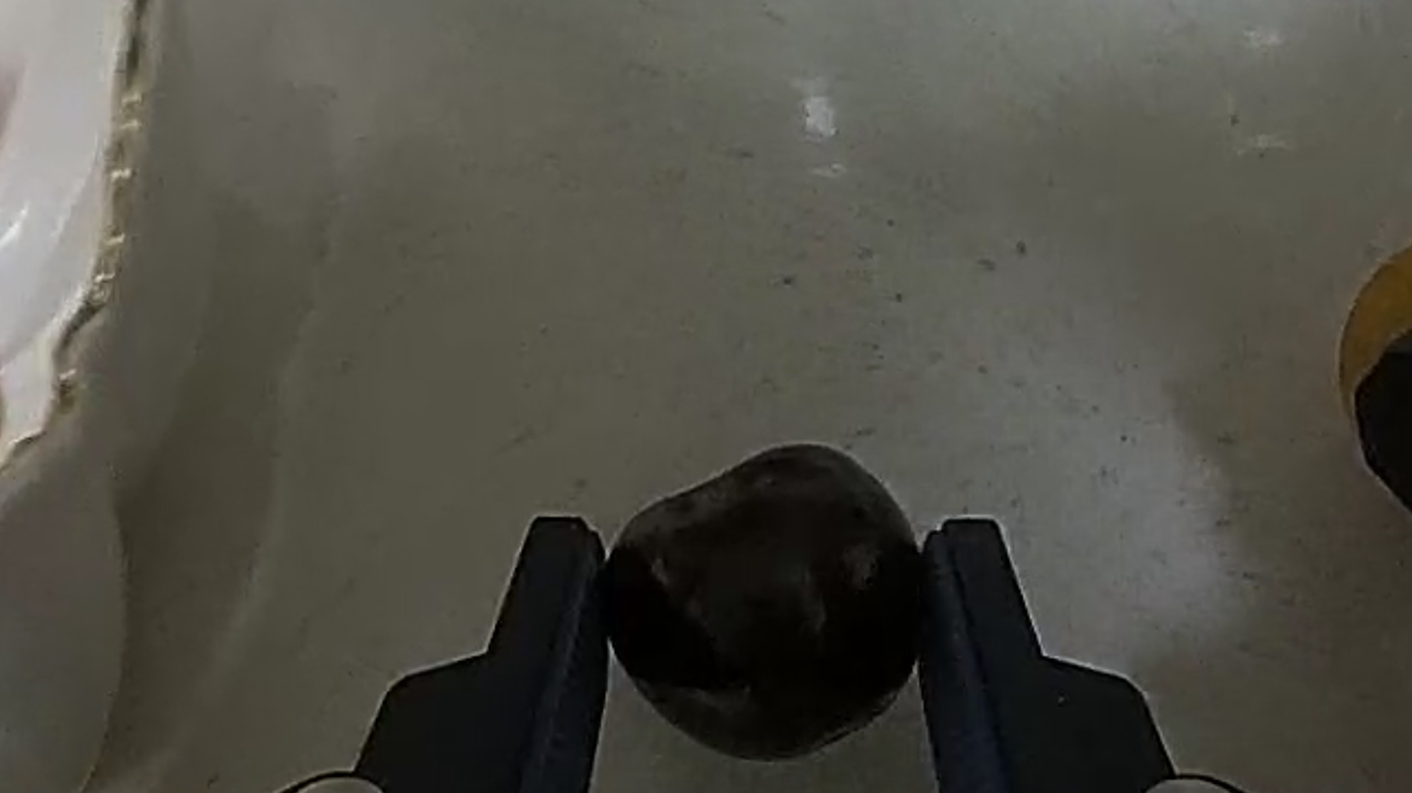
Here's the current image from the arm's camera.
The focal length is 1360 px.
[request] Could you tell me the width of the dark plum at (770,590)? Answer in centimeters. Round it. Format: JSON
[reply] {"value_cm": 3}
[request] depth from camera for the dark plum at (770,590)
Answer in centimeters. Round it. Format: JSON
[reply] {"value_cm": 11}
